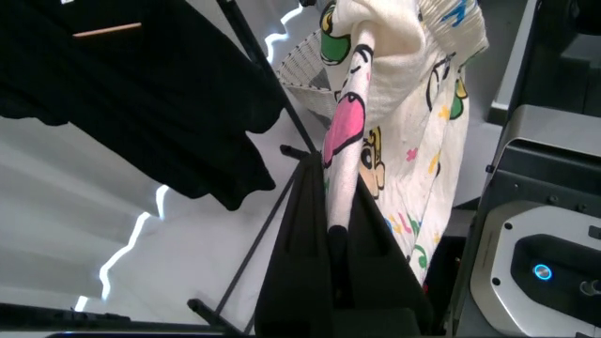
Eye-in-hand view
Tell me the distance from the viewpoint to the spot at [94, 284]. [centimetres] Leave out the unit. 131.6
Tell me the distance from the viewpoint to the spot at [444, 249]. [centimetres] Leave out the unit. 76.3
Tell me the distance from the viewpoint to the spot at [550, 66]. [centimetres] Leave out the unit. 38.4
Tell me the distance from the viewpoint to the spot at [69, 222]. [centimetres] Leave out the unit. 115.8
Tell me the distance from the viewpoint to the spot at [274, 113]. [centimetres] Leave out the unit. 64.3
